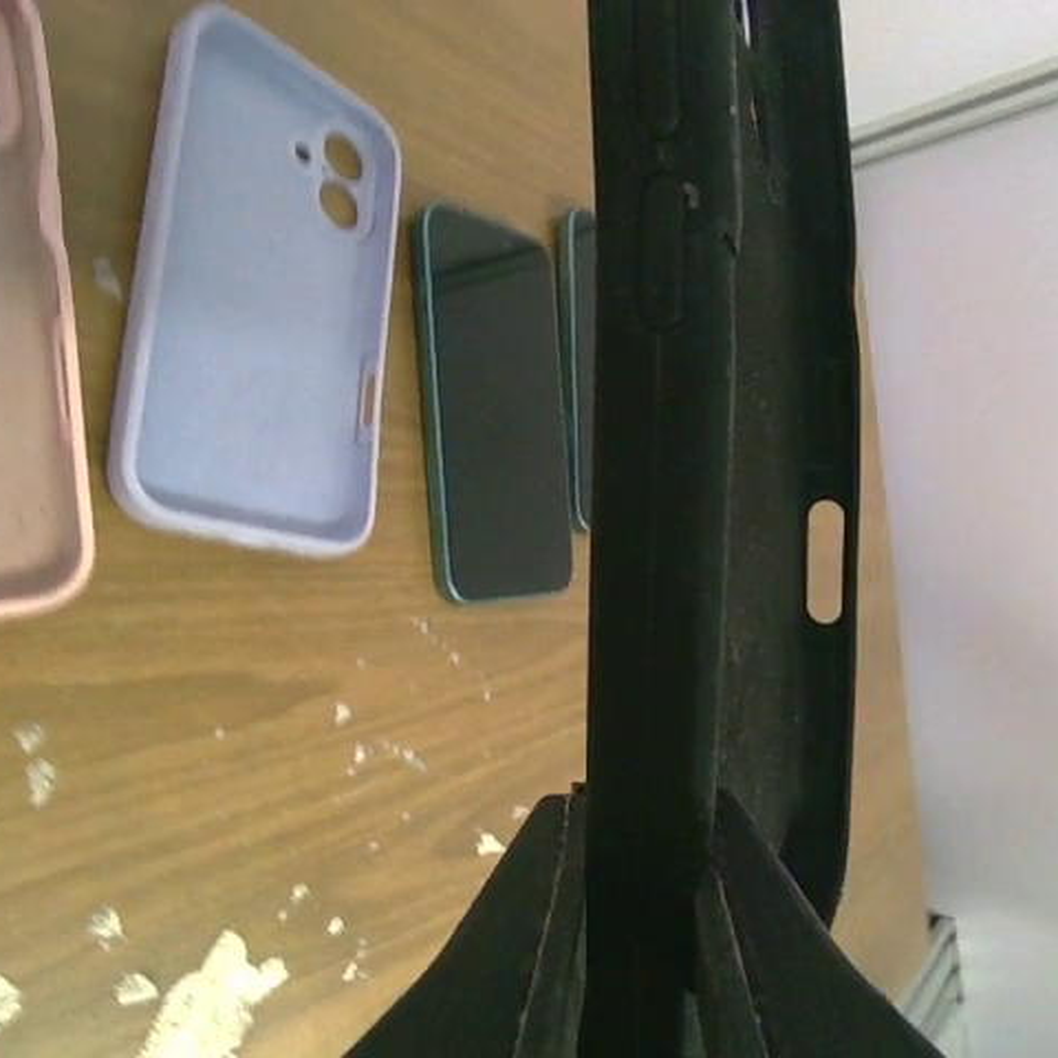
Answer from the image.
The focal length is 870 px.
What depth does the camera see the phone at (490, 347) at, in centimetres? 32.8
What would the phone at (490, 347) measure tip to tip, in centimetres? 14.6
